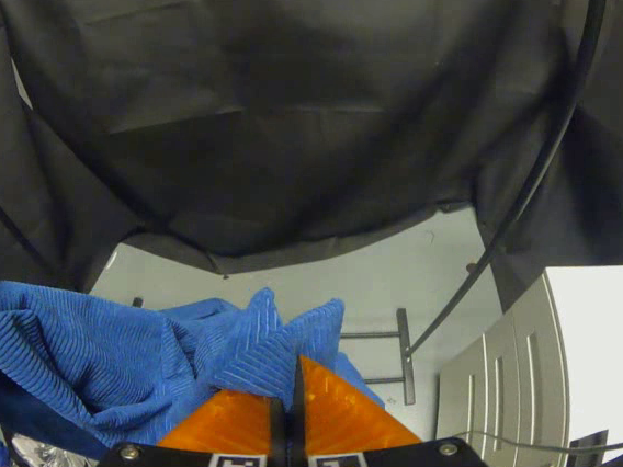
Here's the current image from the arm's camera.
> Please tell me whether the point at <442, 240> or the point at <88, 19> is farther from the camera.
point at <442, 240>
> Please tell me whether the point at <193, 443> or the point at <321, 10> is farther from the camera.
point at <321, 10>
> Please tell me whether the point at <215, 202> or the point at <349, 31> is farther from the camera.
point at <215, 202>
> Estimate how far from the lens the point at <552, 163> is. Measure in inches. Leave out the unit.
36.3
> What distance separates the point at <215, 202> from the point at <442, 240> in inches? Leave out the unit.
31.6
> how far is it the point at <552, 163> to the point at <88, 19>
Measure in inches. Leave out the unit.
55.2
